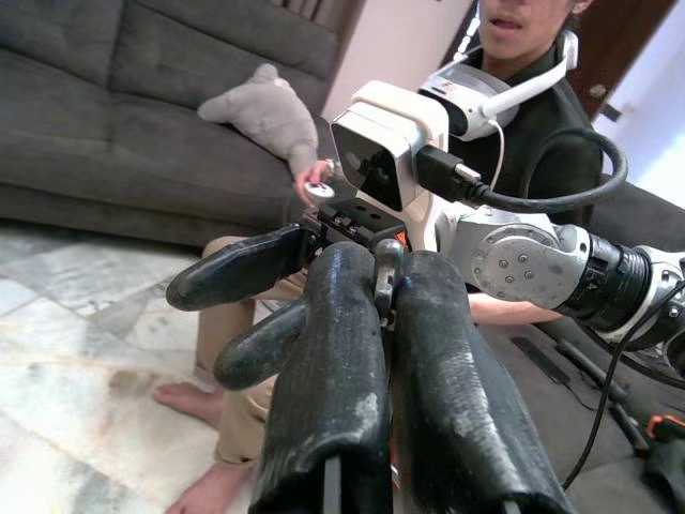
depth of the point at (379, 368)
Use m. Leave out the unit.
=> 0.062
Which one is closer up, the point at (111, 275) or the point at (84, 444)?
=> point at (84, 444)
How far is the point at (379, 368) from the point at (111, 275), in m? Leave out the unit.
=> 1.358
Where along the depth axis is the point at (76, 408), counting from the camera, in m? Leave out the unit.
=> 0.911
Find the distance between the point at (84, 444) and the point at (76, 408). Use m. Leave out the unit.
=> 0.088
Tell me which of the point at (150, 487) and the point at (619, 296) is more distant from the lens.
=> point at (150, 487)
